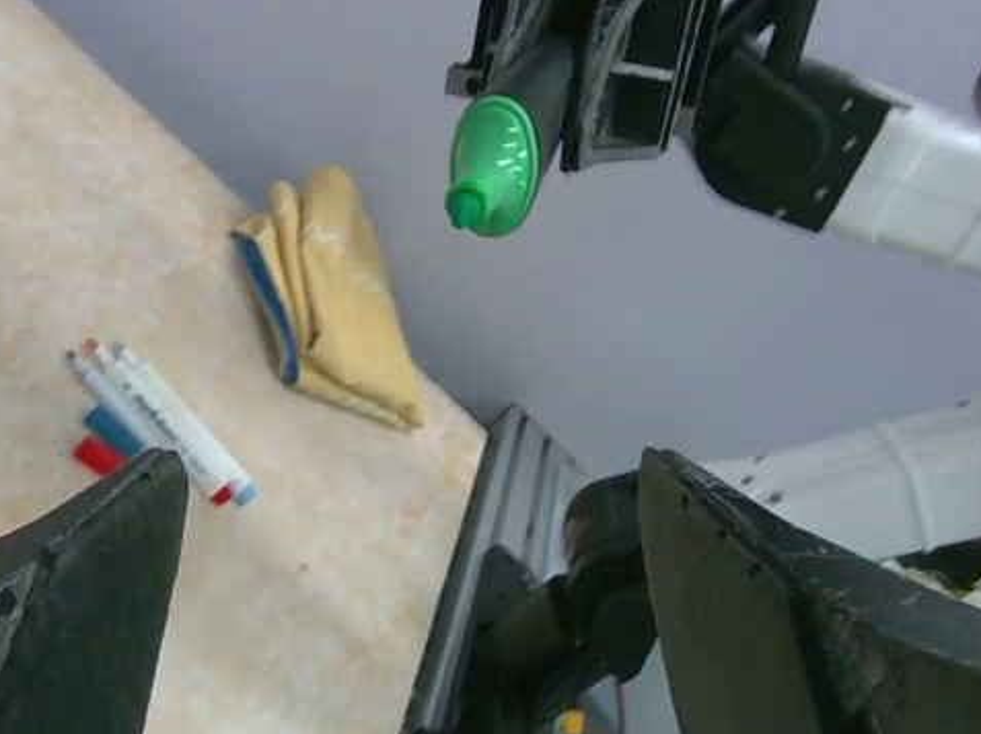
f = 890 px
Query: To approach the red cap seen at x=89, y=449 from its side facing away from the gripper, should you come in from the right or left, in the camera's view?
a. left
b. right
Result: a.
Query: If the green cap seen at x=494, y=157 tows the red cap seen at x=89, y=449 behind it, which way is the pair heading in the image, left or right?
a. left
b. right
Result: b.
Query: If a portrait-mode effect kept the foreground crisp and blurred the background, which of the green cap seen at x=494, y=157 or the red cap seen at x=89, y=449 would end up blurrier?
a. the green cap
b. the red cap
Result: b.
